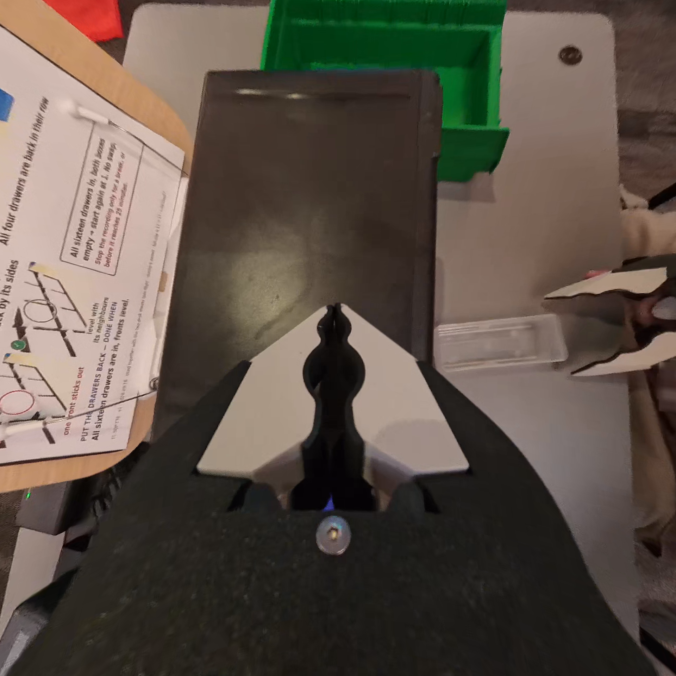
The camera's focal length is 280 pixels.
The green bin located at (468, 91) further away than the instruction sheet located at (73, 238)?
Yes.
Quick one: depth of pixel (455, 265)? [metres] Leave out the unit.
0.389
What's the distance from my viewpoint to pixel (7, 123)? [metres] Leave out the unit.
0.188
